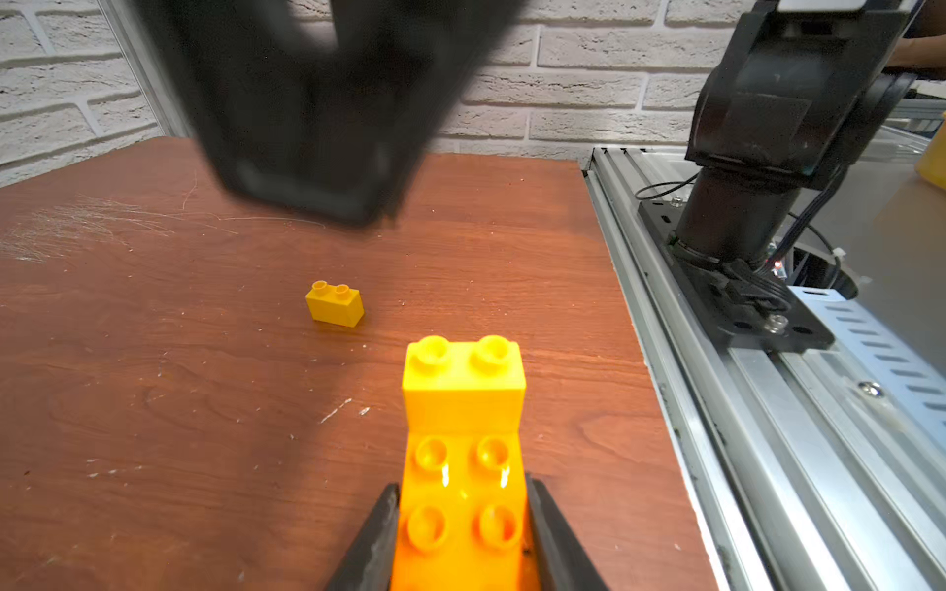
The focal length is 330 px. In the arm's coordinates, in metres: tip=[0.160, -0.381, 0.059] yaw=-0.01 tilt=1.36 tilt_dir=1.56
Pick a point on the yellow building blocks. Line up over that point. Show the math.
Yellow building blocks: at (461, 517)
Where the gripper would land: (466, 492)
Gap right in the image ≈ -0.001 m
Gap up in the image ≈ -0.011 m
Image right, in the arm's axes = (cos(yaw), sin(yaw)) = (cos(-0.01), sin(-0.01)) = (1.000, -0.010)
Image up, in the arm's axes = (-sin(yaw), cos(yaw)) = (0.010, 1.000)
Move = gap right * image right + gap up * image up = -0.001 * (1.000, -0.010) + (-0.011) * (0.010, 1.000) = (-0.001, -0.011) m
New position = tip + move = (0.160, -0.381) + (-0.001, -0.011) = (0.159, -0.392) m
Distance to move = sqrt((-0.001)^2 + (-0.011)^2) = 0.011 m
Lined up already (within 0.02 m)? 0.011 < 0.02, so yes
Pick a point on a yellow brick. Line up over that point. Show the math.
Yellow brick: at (463, 378)
Where the gripper would land: (466, 492)
Gap right in the image ≈ 0.000 m
Gap up in the image ≈ 0.011 m
Image right, in the arm's axes = (cos(yaw), sin(yaw)) = (cos(-0.01), sin(-0.01)) = (1.000, -0.010)
Image up, in the arm's axes = (-sin(yaw), cos(yaw)) = (0.010, 1.000)
Move = gap right * image right + gap up * image up = 0.000 * (1.000, -0.010) + 0.011 * (0.010, 1.000) = (0.000, 0.011) m
New position = tip + move = (0.160, -0.381) + (0.000, 0.011) = (0.160, -0.370) m
Distance to move = sqrt(0.000^2 + 0.011^2) = 0.011 m
Lined up already (within 0.02 m)? 0.011 < 0.02, so yes
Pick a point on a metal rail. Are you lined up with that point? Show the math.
Metal rail: at (718, 410)
Where the gripper would land: (466, 492)
Gap right in the image ≈ 0.139 m
Gap up in the image ≈ 0.065 m
Image right, in the arm's axes = (cos(yaw), sin(yaw)) = (cos(-0.01), sin(-0.01)) = (1.000, -0.010)
Image up, in the arm's axes = (-sin(yaw), cos(yaw)) = (0.010, 1.000)
Move = gap right * image right + gap up * image up = 0.139 * (1.000, -0.010) + 0.065 * (0.010, 1.000) = (0.140, 0.064) m
New position = tip + move = (0.160, -0.381) + (0.140, 0.064) = (0.300, -0.317) m
Distance to move = sqrt(0.140^2 + 0.064^2) = 0.154 m
Lined up (within 0.02 m)? 0.154 >= 0.02, so no
